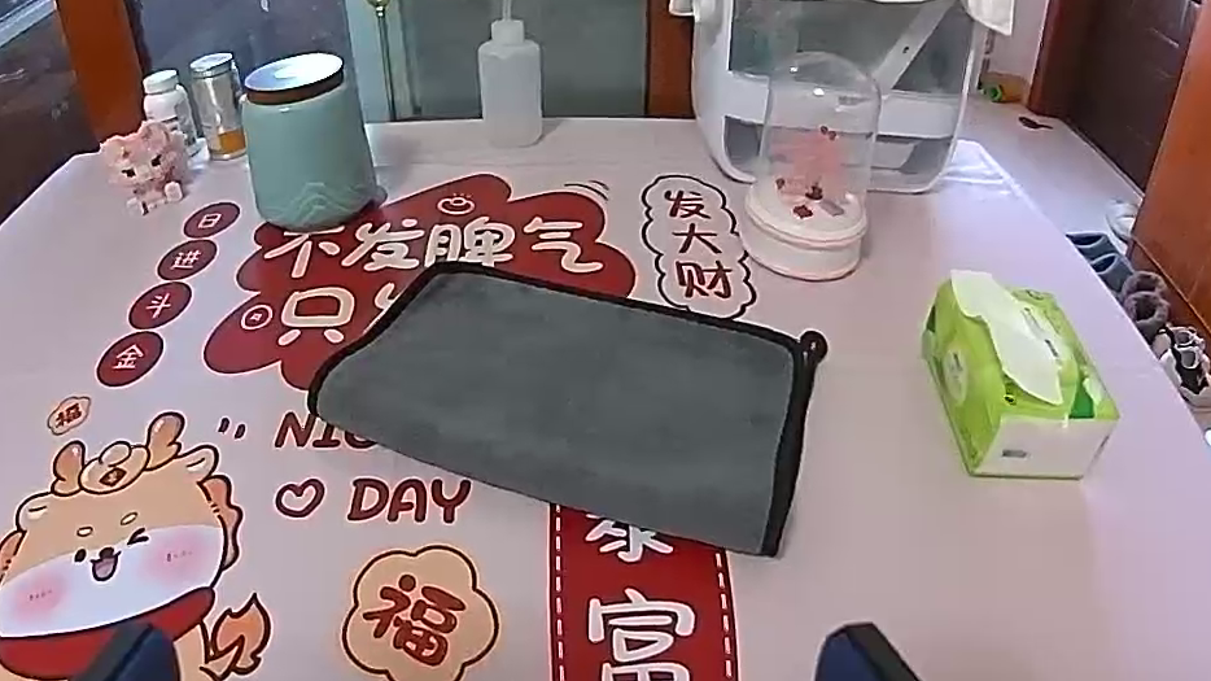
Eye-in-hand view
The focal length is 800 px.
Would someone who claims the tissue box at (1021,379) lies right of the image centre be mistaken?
No.
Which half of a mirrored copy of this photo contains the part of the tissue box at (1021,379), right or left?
Left.
